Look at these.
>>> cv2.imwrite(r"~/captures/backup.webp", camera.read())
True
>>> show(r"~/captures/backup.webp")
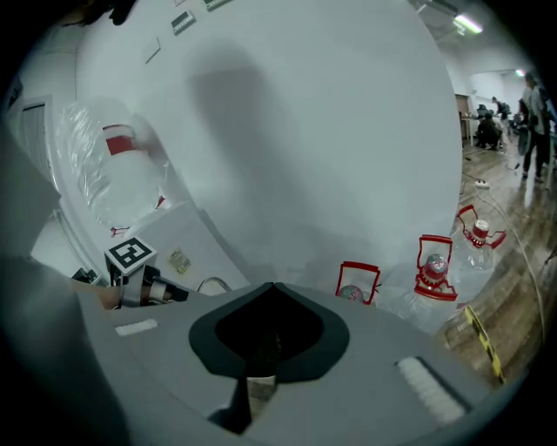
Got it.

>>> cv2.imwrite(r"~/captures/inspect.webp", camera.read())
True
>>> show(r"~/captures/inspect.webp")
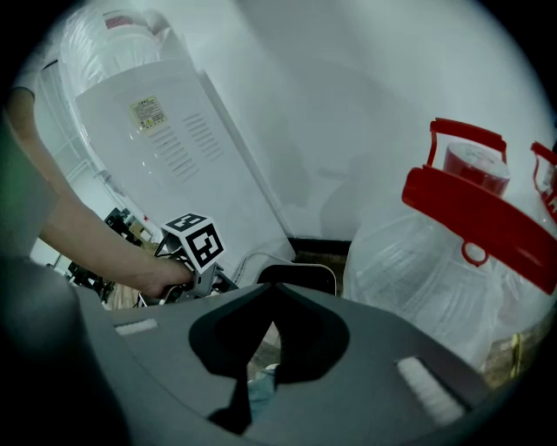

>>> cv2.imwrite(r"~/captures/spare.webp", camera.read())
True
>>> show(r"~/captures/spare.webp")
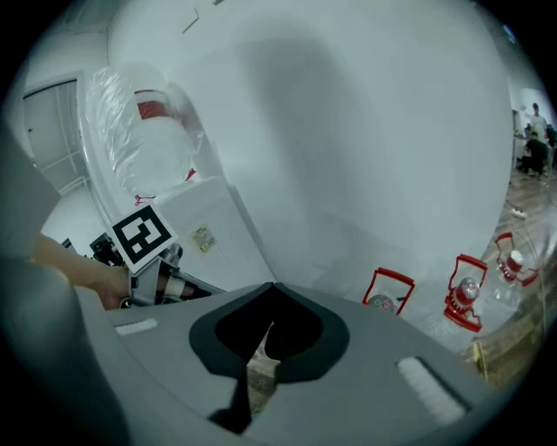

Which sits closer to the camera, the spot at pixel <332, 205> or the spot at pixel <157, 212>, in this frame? The nearer one is the spot at pixel <157, 212>.
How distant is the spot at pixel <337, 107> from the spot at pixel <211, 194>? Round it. I get 15in.
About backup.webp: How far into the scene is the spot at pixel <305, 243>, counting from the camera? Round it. Its depth is about 18in.
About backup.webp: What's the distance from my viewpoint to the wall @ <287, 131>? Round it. Depth: 11in.
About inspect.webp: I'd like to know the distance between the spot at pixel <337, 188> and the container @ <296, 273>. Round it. Best guess: 11in.
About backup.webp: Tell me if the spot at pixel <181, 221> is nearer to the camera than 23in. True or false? True.
